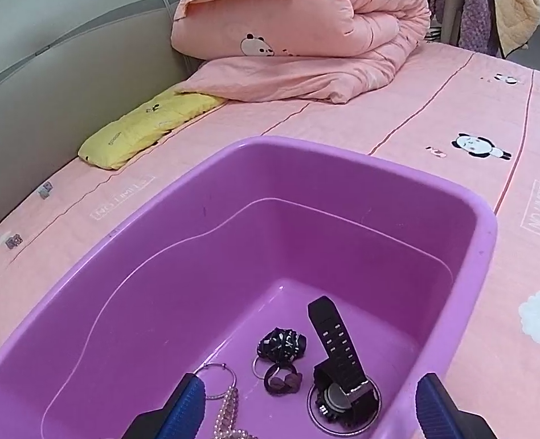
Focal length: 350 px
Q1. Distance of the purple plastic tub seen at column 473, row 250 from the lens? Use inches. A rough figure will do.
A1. 7

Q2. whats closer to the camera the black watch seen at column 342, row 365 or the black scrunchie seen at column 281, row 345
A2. black watch

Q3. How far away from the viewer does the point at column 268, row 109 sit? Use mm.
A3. 888

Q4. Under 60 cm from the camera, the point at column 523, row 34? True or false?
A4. False

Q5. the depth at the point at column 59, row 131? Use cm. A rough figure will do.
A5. 89

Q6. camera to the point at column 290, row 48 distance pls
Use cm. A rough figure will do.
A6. 85

